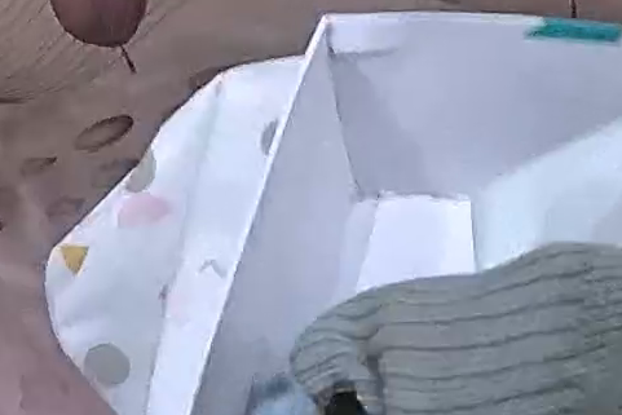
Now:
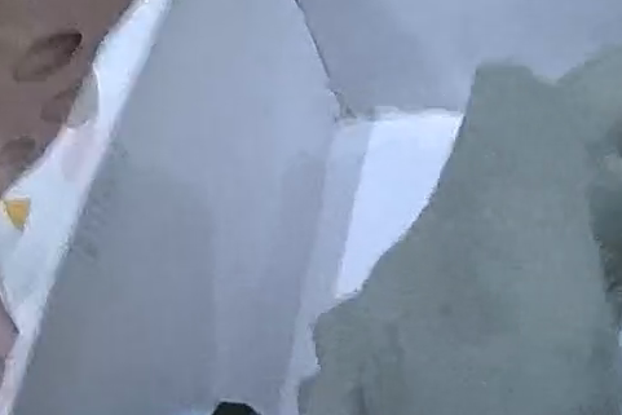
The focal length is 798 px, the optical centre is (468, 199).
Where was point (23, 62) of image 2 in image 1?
[85, 136]
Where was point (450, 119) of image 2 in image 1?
[432, 202]
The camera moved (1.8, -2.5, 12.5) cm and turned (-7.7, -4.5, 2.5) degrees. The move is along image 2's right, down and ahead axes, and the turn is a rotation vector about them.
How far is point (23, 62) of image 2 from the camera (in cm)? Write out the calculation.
Same point in image 1: (85, 136)
Lens distortion: too large to triangulate
Depth ≈ 38.3 cm
